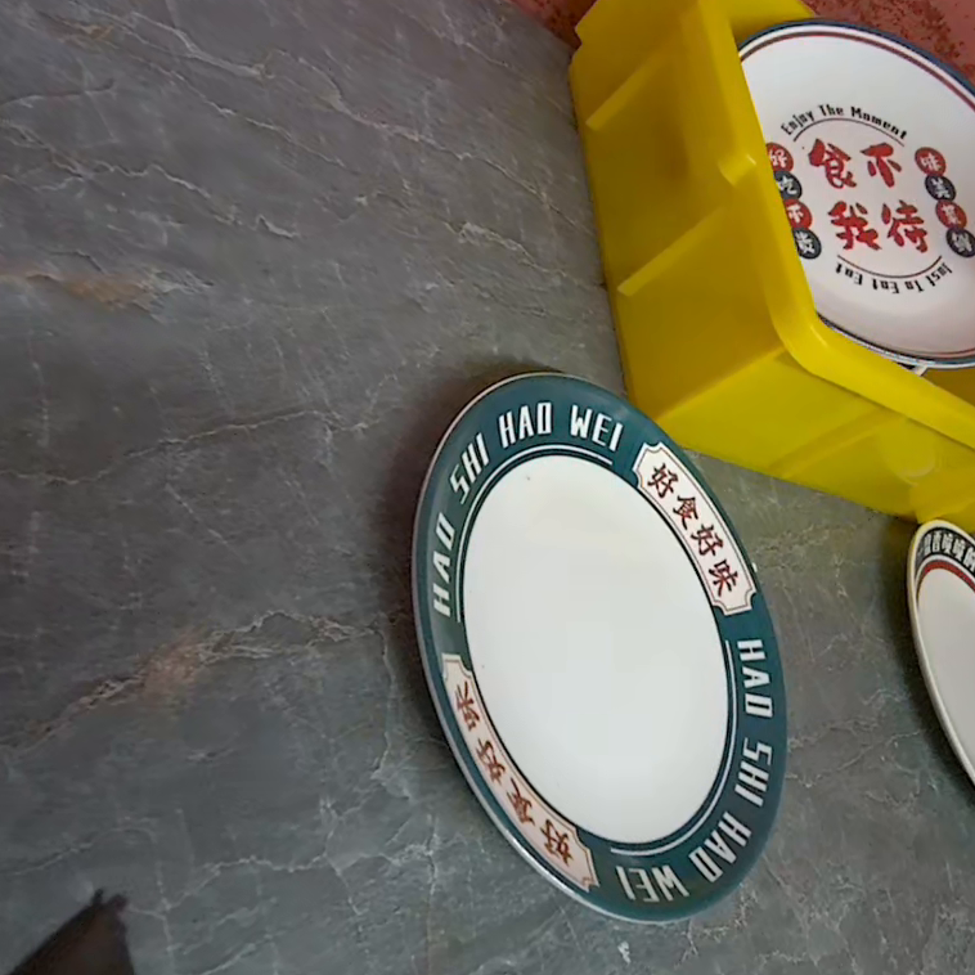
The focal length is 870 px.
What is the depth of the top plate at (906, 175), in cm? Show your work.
Actual size ~ 18.0 cm
Opposite edges: (862, 27), (968, 366)
Apparent size = sqrt((968 - 862)**2 + (366 - 27)**2) = 355 px
Depth = focal length * actual size / apparent size = 870 * 18.0 / 355 = 44.1 cm
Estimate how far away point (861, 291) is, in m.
0.43
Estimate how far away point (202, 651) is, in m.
0.23
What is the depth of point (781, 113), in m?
0.44
